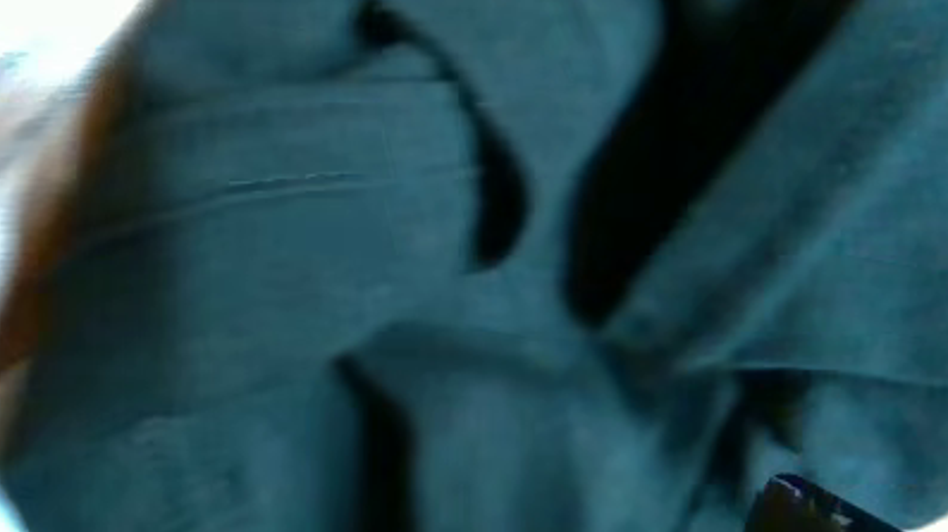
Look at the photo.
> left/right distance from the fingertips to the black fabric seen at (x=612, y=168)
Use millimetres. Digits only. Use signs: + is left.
-35
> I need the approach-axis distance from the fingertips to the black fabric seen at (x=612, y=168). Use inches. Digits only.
1.5
